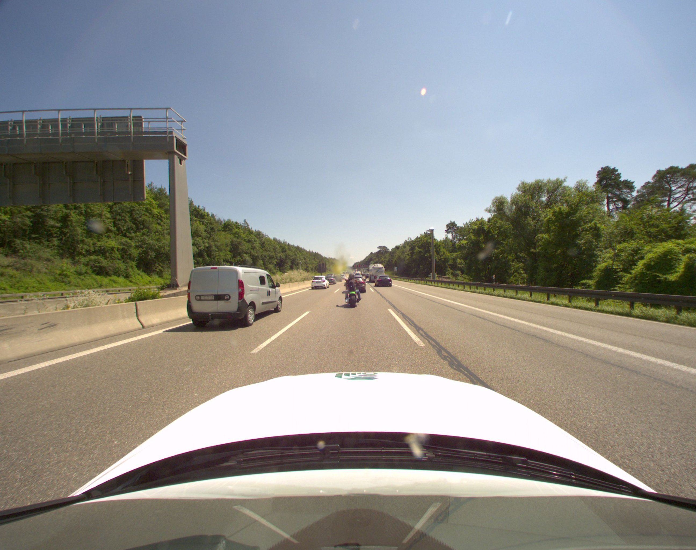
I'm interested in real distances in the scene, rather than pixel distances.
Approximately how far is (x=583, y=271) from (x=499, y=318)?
2293 centimetres

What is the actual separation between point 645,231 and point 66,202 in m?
43.8

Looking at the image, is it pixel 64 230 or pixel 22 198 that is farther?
pixel 64 230

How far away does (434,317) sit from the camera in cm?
913

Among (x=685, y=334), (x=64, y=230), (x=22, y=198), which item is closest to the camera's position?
(x=685, y=334)

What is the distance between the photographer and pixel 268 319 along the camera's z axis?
365 inches

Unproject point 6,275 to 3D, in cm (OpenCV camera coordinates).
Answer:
(-3433, 17, 2582)

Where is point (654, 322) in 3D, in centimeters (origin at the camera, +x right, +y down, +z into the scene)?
(874, 139, 755)

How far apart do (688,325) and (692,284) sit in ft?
37.0

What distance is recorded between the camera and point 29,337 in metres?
5.31

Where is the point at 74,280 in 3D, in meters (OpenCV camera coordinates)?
(-32.71, 0.78, 30.59)

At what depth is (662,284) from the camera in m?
15.0

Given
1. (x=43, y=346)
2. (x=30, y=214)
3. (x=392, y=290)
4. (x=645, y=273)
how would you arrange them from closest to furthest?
(x=43, y=346) → (x=645, y=273) → (x=392, y=290) → (x=30, y=214)

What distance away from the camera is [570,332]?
21.1ft

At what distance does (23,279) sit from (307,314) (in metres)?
34.8

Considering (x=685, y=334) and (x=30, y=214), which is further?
(x=30, y=214)

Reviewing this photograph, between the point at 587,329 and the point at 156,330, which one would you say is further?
the point at 156,330

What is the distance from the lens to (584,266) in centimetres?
2279

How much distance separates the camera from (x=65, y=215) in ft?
112

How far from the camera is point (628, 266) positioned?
18.7 m

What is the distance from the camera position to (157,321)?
850 cm

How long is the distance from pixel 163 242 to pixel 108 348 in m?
44.7

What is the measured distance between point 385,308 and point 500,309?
15.4ft
